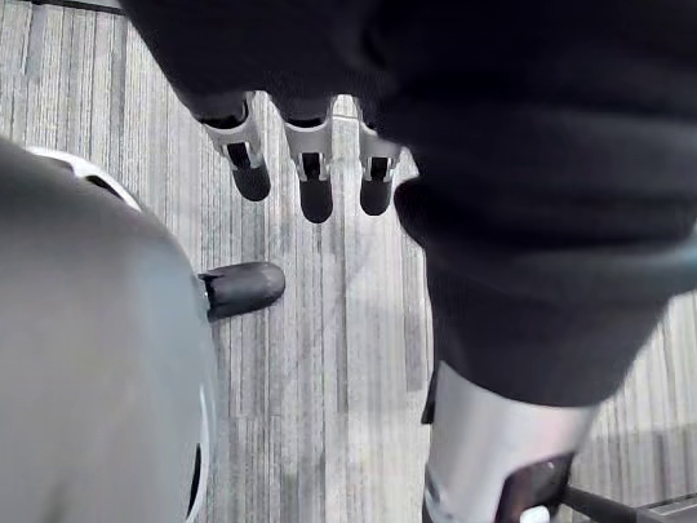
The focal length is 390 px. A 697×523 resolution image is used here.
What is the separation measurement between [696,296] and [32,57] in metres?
1.313

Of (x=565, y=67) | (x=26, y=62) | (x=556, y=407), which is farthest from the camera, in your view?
(x=26, y=62)

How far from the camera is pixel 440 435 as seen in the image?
0.079 meters

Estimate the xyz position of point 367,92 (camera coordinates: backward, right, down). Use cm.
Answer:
(-6.2, 0.3, -2.7)

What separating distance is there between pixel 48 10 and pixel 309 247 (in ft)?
1.572

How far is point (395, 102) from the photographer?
0.179 feet

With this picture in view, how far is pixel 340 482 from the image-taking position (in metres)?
0.588

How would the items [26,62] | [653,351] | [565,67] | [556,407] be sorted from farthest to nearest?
1. [653,351]
2. [26,62]
3. [556,407]
4. [565,67]

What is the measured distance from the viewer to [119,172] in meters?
0.550

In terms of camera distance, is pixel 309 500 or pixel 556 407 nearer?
pixel 556 407

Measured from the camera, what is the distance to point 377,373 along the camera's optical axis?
2.044 feet

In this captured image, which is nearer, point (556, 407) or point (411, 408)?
point (556, 407)

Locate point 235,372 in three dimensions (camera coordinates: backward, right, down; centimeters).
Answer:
(-56.1, -16.2, 16.0)

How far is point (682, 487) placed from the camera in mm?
807

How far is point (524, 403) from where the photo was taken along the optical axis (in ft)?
0.215

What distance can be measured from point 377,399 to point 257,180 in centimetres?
51.9

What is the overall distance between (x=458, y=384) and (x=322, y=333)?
546mm

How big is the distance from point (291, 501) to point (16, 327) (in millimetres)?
548

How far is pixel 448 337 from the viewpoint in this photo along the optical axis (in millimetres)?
73

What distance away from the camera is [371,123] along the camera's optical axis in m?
0.076

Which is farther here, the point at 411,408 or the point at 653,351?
the point at 653,351

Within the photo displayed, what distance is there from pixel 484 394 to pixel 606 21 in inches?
2.17

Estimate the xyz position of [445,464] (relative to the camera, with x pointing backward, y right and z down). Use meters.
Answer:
(-0.085, 0.022, 0.045)
